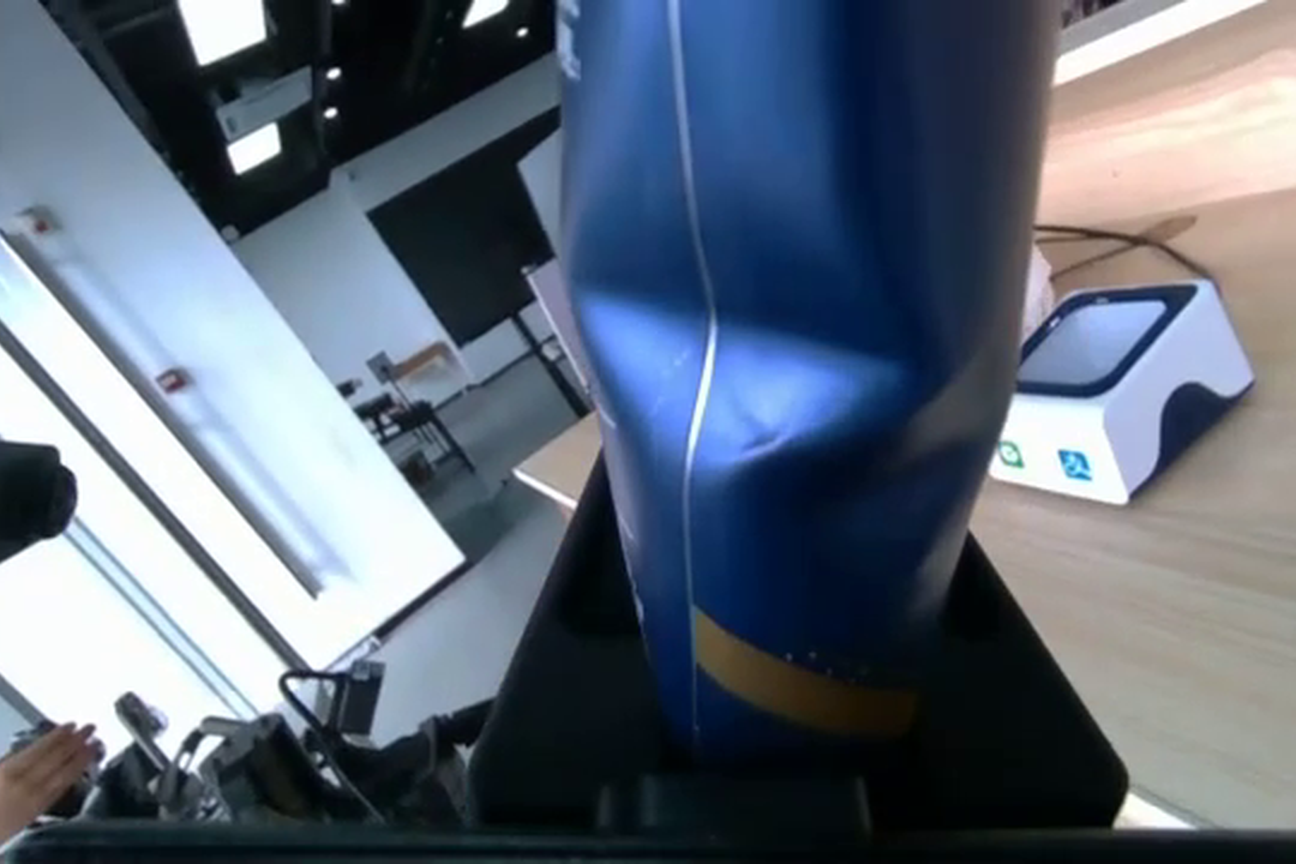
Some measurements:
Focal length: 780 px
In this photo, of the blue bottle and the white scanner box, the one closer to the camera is the blue bottle.
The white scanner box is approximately 13.8 cm in width.
